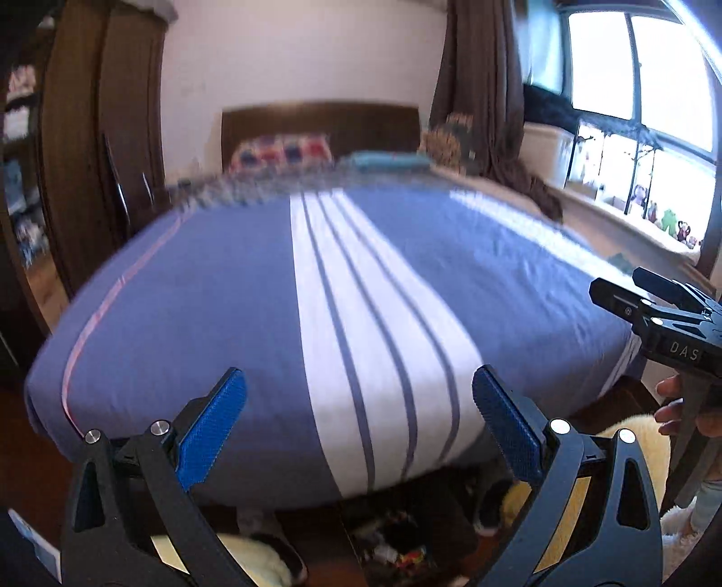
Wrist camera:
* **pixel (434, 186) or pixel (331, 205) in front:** pixel (331, 205)
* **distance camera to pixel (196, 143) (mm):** 1600
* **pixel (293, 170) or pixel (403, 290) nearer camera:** pixel (403, 290)
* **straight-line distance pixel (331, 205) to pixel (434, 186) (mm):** 635
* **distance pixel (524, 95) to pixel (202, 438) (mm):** 1877
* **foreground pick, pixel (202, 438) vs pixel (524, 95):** pixel (202, 438)
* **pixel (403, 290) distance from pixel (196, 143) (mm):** 2084
